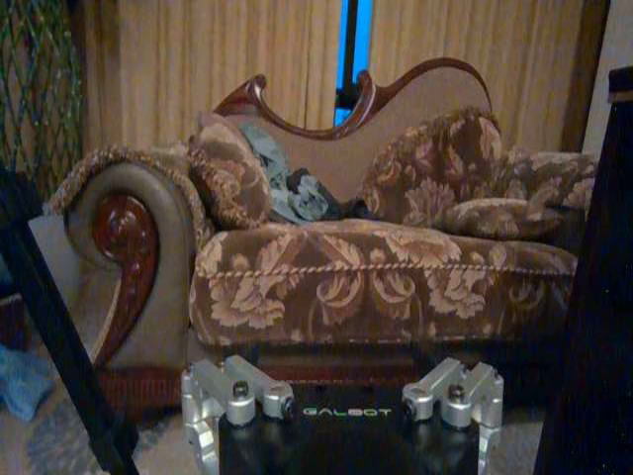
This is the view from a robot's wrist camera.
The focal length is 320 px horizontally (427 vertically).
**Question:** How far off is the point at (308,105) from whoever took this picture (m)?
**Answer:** 2.21 m

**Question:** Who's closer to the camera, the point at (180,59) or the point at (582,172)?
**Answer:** the point at (582,172)

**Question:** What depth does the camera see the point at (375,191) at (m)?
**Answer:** 1.51 m

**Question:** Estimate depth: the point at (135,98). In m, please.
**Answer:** 2.05 m

